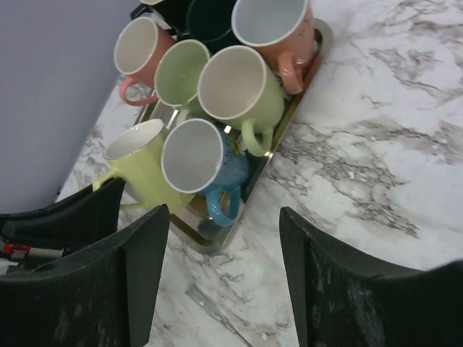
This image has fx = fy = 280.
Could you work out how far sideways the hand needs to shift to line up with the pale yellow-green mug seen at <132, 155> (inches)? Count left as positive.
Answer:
+4.1
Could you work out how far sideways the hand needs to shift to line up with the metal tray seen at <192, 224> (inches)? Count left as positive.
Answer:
+2.2
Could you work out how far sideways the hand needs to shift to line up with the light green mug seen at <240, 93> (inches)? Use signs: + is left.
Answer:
-0.6
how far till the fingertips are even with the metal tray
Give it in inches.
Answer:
5.3
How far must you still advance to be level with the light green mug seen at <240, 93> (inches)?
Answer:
8.1
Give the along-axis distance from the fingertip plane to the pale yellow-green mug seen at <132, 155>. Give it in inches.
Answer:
5.5
